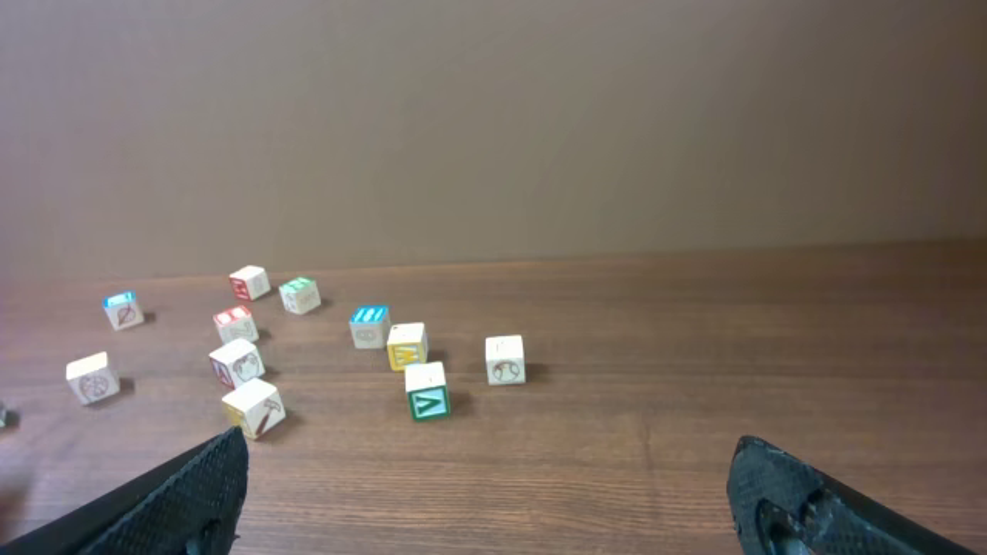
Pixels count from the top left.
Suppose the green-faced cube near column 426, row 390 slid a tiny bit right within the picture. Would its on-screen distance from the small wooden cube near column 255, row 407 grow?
yes
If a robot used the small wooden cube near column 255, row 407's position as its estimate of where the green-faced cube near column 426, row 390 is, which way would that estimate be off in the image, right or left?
left
